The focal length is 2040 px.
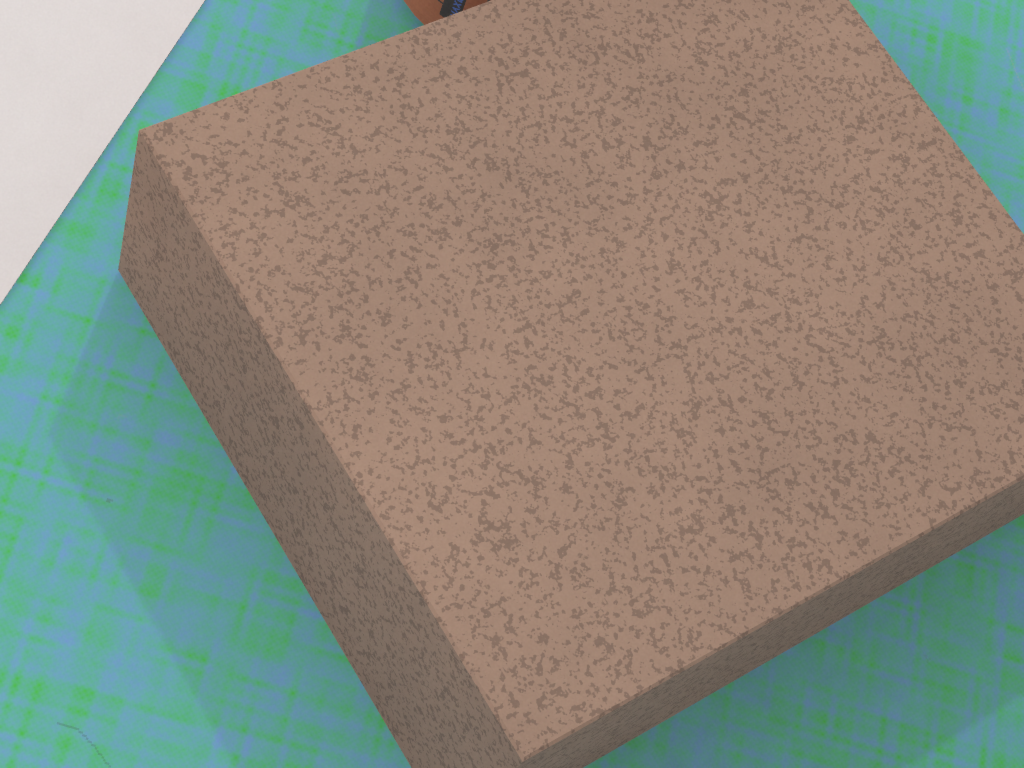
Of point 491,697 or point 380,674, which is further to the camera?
point 380,674

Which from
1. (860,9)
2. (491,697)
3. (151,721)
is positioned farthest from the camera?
(860,9)

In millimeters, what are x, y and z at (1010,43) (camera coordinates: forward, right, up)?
(744, 182, 124)

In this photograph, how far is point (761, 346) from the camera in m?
0.564

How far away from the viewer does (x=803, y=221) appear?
1.925 ft

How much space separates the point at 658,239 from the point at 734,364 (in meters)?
0.042

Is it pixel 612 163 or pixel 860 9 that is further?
pixel 860 9

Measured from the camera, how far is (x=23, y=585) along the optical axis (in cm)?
56.3

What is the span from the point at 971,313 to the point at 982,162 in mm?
145

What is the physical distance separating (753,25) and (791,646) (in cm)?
18.7

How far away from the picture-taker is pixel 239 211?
0.543 metres

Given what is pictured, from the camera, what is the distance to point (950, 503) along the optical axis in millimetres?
555

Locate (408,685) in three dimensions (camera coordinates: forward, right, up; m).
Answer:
(0.541, -0.027, -0.080)

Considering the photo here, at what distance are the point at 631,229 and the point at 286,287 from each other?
10.1cm

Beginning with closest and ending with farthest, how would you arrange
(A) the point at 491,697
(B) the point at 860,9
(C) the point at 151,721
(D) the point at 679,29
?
1. (A) the point at 491,697
2. (C) the point at 151,721
3. (D) the point at 679,29
4. (B) the point at 860,9

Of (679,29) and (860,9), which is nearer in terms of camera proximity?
(679,29)

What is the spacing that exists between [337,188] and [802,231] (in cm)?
13.5

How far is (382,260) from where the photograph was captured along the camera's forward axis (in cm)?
54.7

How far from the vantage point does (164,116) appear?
642 mm

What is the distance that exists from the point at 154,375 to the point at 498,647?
15.6 cm

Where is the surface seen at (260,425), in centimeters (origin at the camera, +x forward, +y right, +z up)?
(55.9, -6.9, -1.1)

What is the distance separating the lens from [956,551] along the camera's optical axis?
25.03 inches

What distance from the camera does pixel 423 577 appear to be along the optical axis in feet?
1.667
